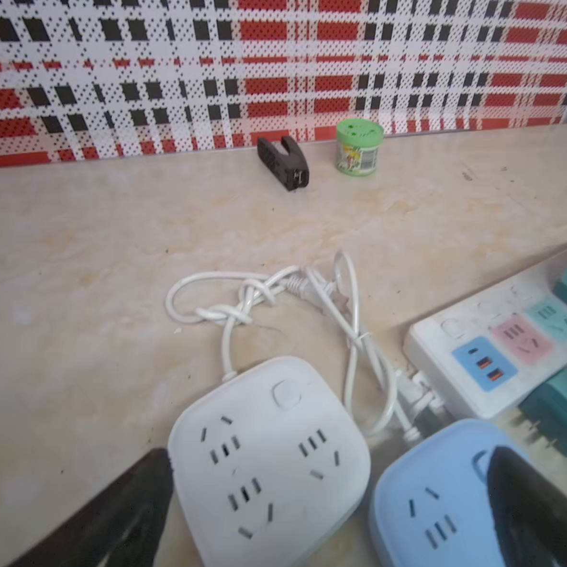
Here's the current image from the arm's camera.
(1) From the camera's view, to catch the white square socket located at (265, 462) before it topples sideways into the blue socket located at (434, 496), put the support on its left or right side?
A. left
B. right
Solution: B
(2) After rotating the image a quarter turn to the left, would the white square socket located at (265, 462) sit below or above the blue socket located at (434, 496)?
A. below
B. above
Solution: A
